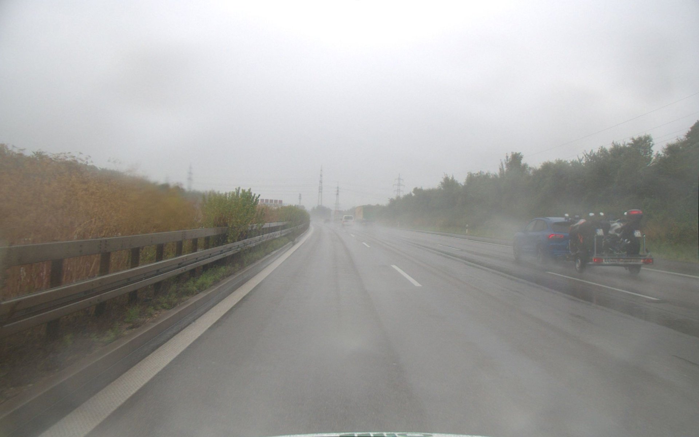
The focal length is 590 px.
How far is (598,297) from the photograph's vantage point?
55.3 feet

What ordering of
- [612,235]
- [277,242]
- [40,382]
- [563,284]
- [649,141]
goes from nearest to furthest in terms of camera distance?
[40,382] → [612,235] → [563,284] → [277,242] → [649,141]

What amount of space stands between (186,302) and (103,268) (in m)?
1.58

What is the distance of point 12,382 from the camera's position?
4.84 m

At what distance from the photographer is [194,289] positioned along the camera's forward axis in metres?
10.4

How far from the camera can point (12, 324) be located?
499cm

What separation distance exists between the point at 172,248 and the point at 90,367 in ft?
22.6

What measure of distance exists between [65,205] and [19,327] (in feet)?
8.74

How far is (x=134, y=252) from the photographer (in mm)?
9385

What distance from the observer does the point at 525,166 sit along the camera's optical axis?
69119 mm

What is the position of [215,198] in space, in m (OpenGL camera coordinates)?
(-3.91, 0.43, -16.48)

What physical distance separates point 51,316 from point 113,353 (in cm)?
92

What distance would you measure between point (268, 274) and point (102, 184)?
8435 millimetres

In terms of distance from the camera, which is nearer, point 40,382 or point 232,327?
point 40,382

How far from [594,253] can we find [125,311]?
39.6ft

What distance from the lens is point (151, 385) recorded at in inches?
212

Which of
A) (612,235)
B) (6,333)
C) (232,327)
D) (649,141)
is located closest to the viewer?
(6,333)

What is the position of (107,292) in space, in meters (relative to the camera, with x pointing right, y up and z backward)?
(-3.01, -0.90, -7.13)

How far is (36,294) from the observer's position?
21.5 ft

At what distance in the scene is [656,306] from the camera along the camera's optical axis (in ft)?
49.9

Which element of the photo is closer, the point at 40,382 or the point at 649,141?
the point at 40,382

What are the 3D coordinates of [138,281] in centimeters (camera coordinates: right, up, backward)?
(-308, -90, -835)

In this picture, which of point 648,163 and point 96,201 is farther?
point 648,163
